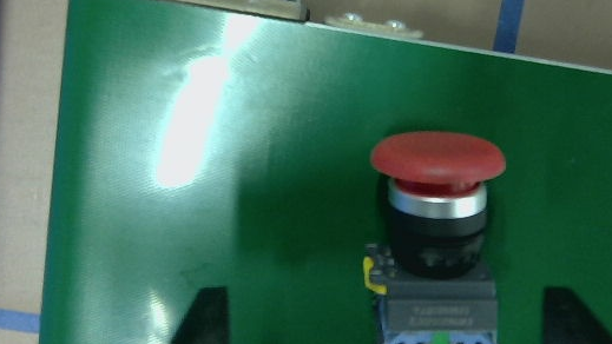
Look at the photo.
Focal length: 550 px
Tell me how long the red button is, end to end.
Around 4.3 centimetres long.
